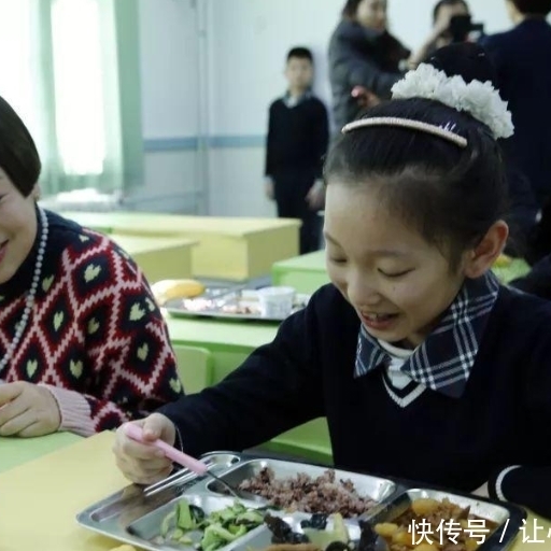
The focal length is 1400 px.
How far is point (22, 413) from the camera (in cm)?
153.6
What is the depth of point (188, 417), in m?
1.45
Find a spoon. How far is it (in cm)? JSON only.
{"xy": [178, 456], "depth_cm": 134.7}
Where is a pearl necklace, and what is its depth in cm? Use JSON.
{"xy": [25, 318], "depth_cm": 170.7}
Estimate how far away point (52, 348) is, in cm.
168.1
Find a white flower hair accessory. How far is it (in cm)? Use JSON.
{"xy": [457, 97], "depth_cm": 137.9}
